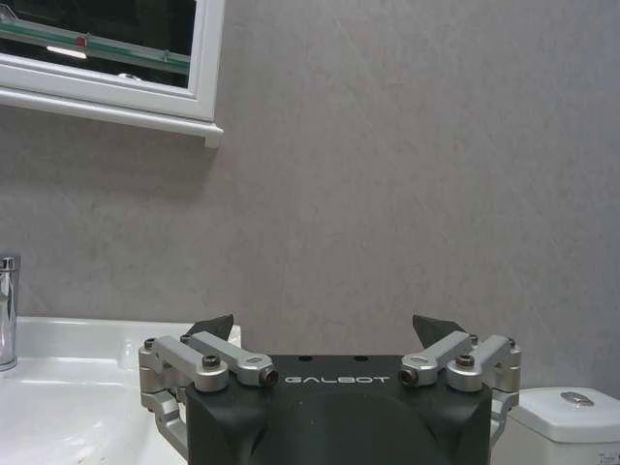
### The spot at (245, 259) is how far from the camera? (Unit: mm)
808 mm.

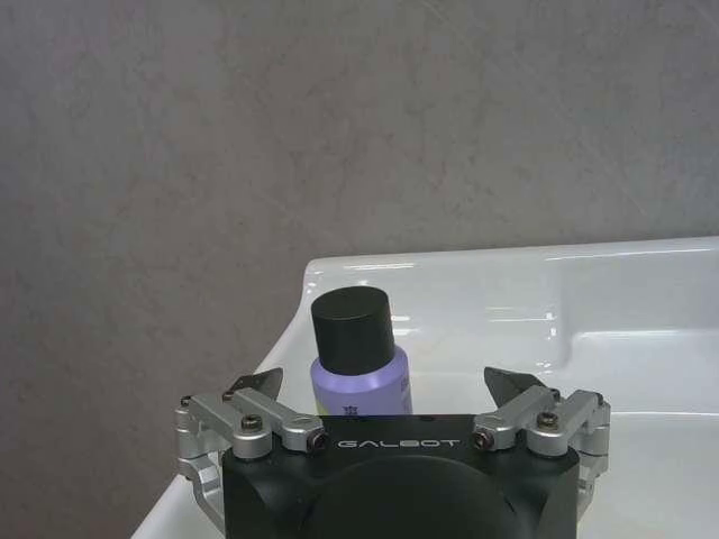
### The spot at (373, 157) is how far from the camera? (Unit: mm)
374 mm.

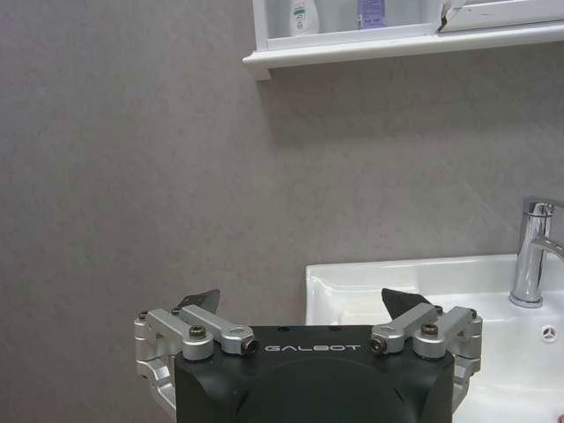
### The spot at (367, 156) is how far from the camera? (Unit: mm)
659 mm.

